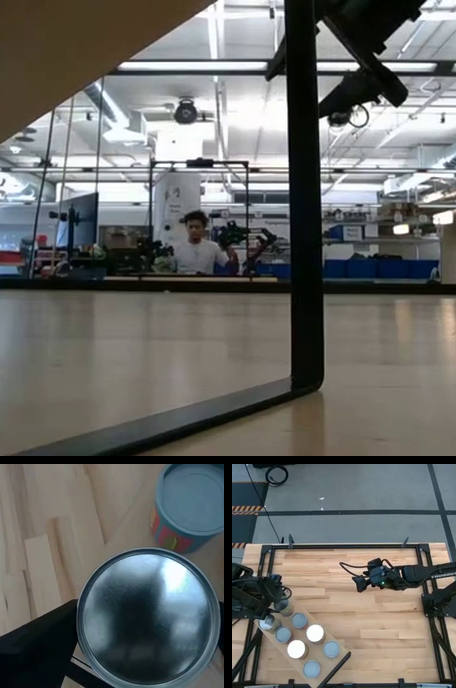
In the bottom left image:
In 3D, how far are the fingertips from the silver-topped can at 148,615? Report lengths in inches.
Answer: 0.7
